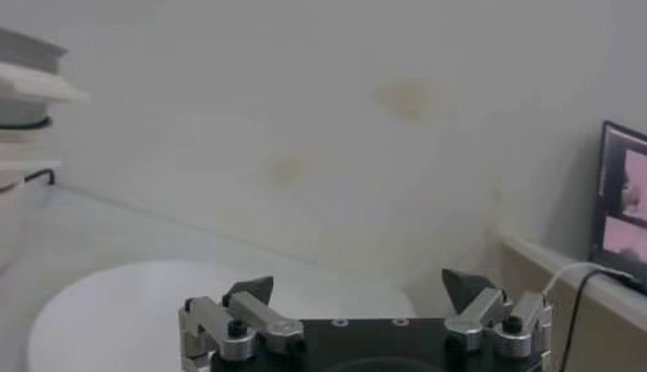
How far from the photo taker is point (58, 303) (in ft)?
1.15

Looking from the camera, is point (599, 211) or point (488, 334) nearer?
point (488, 334)

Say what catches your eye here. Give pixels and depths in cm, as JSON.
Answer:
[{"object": "plate", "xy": [110, 323], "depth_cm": 37.1}]

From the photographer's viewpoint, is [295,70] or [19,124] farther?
[295,70]

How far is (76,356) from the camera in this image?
31.1 centimetres

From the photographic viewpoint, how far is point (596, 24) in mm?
700

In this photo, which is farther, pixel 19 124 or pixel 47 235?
pixel 47 235

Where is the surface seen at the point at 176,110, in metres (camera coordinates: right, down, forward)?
(-0.235, -0.121, 0.683)

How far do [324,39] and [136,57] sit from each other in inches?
11.75

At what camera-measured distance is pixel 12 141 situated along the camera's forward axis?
0.34 meters

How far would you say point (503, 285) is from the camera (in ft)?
2.48

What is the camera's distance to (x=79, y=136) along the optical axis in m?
0.68

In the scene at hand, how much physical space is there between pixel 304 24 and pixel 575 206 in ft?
1.92

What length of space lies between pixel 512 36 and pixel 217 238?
0.60m

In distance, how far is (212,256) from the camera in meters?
0.62

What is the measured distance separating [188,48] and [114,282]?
401 millimetres

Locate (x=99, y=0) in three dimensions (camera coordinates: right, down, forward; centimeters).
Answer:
(-34.4, -28.5, 65.5)

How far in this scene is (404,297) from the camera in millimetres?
720
